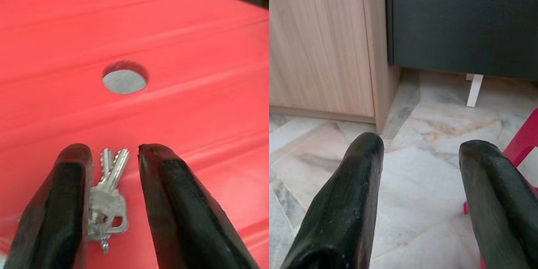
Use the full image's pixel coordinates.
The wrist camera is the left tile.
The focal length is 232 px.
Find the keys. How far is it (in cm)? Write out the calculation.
Position in the image: (109, 193)
Opposite edges: (106, 252), (111, 151)
Span in the image = √((111 - 106)² + (252 - 151)²) = 101 px
Real span ≈ 5.1 cm
Distance from the camera = focal length × real span / span in the image = 232 × 5.1 / 101 = 11.7 cm
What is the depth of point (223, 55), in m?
0.17
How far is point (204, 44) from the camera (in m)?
0.17
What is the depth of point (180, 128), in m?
0.14
